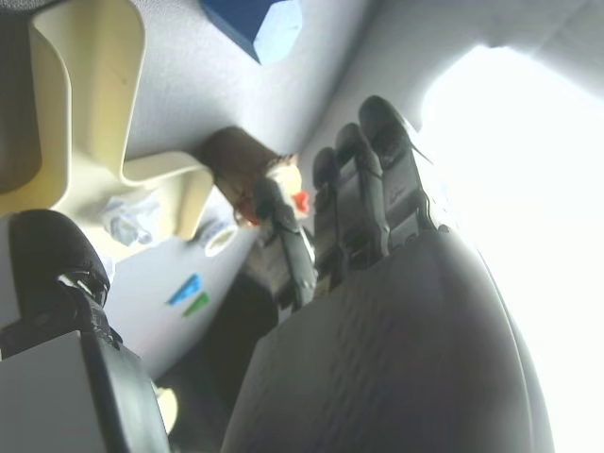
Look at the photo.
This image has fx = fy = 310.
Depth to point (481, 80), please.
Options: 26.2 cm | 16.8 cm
26.2 cm
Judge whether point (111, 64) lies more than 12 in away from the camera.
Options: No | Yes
No
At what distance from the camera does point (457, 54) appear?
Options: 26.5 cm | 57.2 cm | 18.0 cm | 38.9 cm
26.5 cm
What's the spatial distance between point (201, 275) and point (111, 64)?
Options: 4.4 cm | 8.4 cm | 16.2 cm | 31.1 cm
31.1 cm
